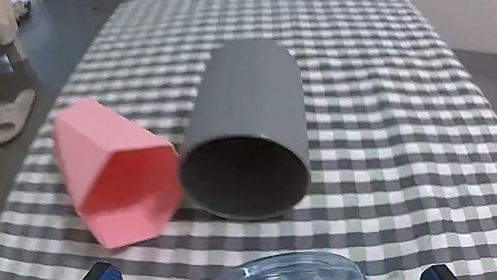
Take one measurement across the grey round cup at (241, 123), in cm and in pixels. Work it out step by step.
True size ≈ 11.4 cm
Endpoints: (238, 39), (246, 221)
Size in pixels = √((246 - 238)² + (221 - 39)²) = 182 px
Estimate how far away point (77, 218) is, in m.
0.219
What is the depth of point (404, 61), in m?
0.319
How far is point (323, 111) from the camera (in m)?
0.277
